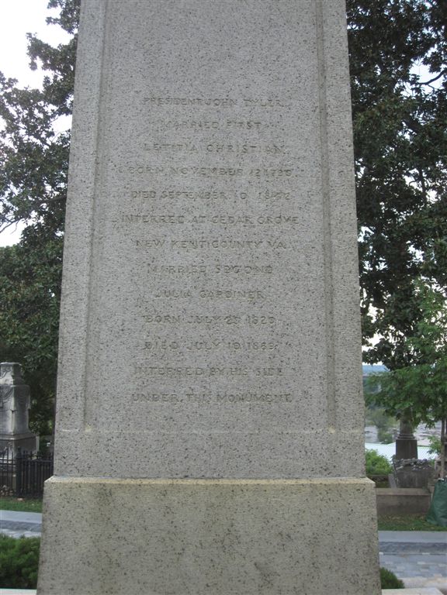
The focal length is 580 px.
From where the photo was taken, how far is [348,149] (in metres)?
3.91

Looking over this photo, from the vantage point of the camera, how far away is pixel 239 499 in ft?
11.2

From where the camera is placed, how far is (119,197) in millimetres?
3875

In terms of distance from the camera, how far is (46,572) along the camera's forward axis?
337 centimetres

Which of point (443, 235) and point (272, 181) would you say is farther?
point (443, 235)

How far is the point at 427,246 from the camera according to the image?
46.1ft

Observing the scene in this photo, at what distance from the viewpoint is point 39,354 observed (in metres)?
16.4

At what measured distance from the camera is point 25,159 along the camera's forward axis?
1861cm

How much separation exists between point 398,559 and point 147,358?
7915 mm

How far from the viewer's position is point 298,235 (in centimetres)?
384

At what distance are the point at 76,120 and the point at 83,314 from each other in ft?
4.41

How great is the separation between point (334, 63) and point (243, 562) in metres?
3.30

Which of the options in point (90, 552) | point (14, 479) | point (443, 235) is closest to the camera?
point (90, 552)

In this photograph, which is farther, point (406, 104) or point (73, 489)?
point (406, 104)

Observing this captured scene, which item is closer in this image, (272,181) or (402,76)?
(272,181)

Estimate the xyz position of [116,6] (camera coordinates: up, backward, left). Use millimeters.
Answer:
(2091, -4180, 771)

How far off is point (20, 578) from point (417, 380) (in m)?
10.7

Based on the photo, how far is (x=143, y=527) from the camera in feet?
11.1

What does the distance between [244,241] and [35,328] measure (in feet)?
45.4

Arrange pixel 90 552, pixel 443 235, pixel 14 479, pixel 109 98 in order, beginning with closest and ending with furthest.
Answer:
pixel 90 552
pixel 109 98
pixel 443 235
pixel 14 479

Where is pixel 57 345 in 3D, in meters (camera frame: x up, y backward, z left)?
(-1.33, -16.27, 4.65)

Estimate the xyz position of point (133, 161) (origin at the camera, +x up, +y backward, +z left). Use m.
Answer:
(0.92, -3.92, 0.60)

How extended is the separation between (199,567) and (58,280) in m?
14.4
